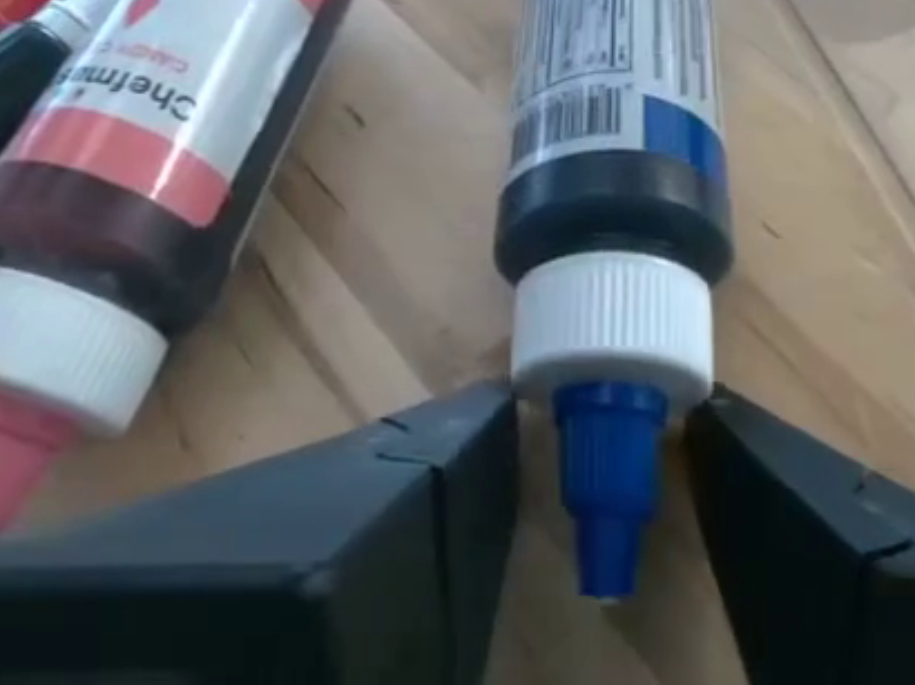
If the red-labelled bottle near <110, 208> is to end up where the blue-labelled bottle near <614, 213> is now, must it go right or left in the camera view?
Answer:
Right.
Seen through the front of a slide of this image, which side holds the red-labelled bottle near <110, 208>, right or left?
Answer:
Left.
